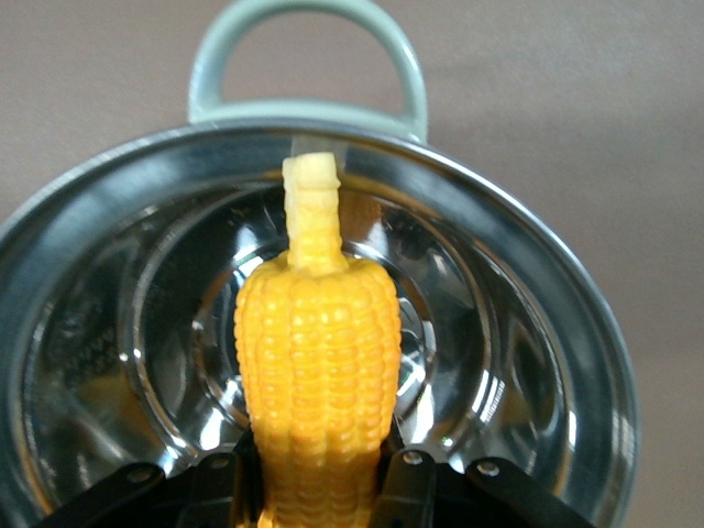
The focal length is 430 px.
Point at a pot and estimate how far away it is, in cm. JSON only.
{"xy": [128, 259], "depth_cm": 17.0}
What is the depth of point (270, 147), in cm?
13.3
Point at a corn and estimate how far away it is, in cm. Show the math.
Position in the image: (316, 312)
Edges: (235, 340), (399, 340)
Span in pixels = 399 - 235 = 164 px
Actual span ≈ 4.8 cm
Distance from the camera = focal length · actual span / span in pixels = 430 · 4.8 / 164 = 12.6 cm
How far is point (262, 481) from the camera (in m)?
0.130
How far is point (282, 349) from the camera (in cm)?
11.7
